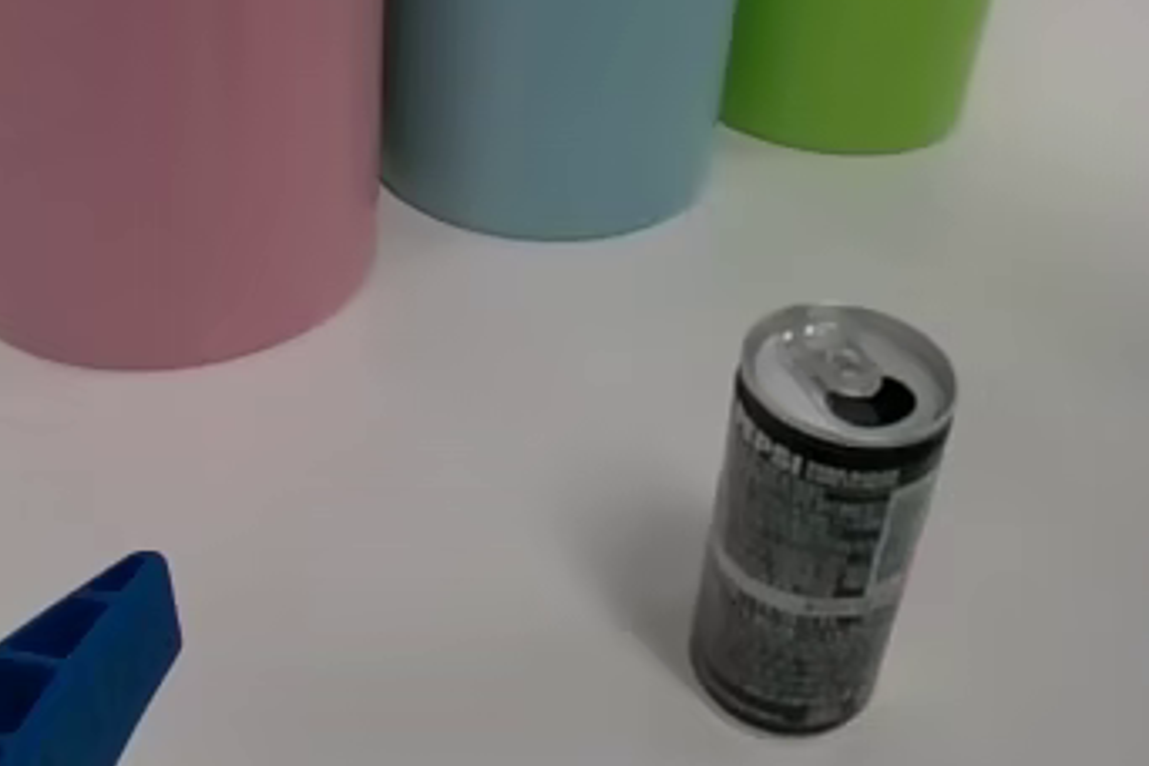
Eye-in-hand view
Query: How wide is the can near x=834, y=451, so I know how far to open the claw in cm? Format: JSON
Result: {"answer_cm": 4.8}
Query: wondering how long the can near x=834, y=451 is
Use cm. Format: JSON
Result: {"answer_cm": 11.0}
